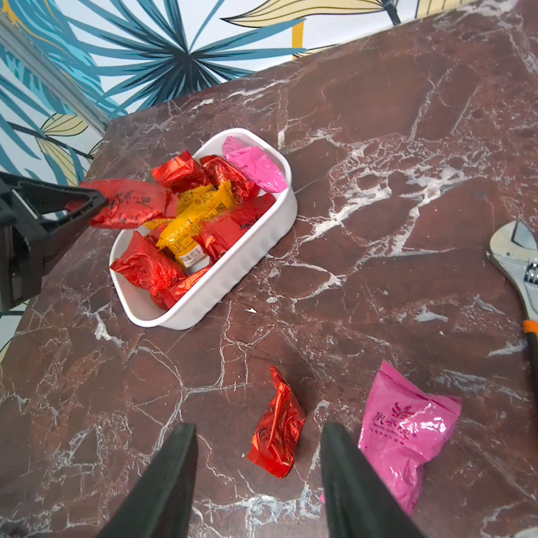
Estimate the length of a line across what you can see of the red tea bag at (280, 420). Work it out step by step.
Actual size ≈ 7.5 cm
Opposite edges: (267, 470), (289, 387)
Apparent size = √((289 - 267)² + (470 - 387)²) = 86 px
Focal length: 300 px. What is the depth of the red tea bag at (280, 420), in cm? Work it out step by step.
Distance from the camera = focal length × actual size / apparent size = 300 × 7.5 / 86 = 26.2 cm
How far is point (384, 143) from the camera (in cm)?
36.8
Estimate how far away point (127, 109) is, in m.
0.72
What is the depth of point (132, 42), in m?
0.57
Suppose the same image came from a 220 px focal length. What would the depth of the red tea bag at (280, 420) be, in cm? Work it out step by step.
Distance from the camera = focal length × actual size / apparent size = 220 × 7.5 / 86 = 19.2 cm
